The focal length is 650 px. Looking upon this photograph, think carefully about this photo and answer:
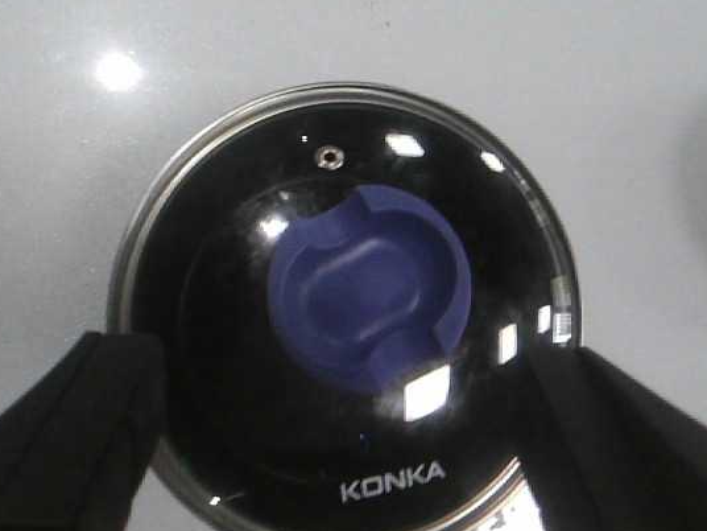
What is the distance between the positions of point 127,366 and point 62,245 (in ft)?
0.801

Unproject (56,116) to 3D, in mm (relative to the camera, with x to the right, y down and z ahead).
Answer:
(-150, -75, 322)

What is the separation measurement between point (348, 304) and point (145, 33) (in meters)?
0.223

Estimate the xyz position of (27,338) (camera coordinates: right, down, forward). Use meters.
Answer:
(-0.153, 0.034, 0.305)

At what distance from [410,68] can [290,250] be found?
0.196 metres

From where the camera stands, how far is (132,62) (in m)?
0.331

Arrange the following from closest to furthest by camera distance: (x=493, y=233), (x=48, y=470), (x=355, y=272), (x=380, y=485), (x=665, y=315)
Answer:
1. (x=48, y=470)
2. (x=355, y=272)
3. (x=380, y=485)
4. (x=493, y=233)
5. (x=665, y=315)

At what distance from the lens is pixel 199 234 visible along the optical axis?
235mm

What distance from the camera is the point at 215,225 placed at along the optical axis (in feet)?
0.770

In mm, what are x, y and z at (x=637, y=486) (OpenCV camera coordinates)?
(34, 26, 80)

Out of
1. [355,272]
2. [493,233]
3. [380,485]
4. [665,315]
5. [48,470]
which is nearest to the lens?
[48,470]

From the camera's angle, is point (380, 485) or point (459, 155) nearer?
point (380, 485)

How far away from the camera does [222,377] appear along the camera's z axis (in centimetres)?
22.7

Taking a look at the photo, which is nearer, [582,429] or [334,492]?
[582,429]

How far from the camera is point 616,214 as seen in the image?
34.9cm

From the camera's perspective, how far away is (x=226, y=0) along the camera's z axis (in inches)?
13.52

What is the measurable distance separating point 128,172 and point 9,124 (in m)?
0.063

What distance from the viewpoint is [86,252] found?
0.314 metres

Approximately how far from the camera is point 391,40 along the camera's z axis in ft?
1.151

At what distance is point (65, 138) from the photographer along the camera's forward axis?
1.054ft

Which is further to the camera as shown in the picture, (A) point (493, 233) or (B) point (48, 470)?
(A) point (493, 233)

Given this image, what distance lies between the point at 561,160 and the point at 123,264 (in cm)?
23.6
